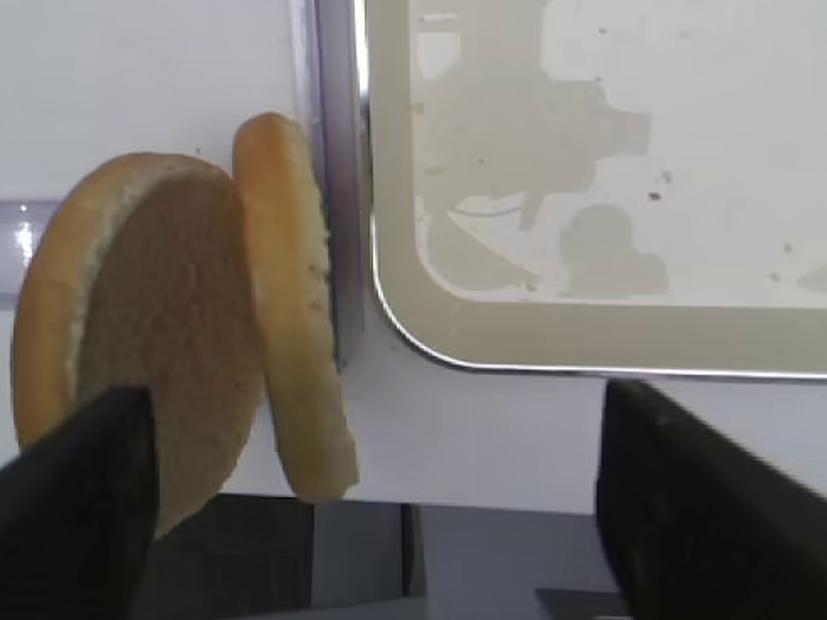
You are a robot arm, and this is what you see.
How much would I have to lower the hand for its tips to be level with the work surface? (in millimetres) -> 119
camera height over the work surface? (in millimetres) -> 225
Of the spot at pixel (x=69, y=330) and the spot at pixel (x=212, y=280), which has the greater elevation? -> spot at pixel (x=69, y=330)
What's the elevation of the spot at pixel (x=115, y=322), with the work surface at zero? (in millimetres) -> 77
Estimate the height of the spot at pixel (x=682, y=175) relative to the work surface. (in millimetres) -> 0
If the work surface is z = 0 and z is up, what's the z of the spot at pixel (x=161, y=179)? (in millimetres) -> 54
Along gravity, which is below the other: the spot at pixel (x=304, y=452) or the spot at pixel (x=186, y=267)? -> spot at pixel (x=186, y=267)
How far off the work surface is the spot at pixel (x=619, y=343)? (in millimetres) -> 15
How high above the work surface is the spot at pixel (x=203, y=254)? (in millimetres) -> 40
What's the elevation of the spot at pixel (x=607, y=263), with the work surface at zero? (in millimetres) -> 0
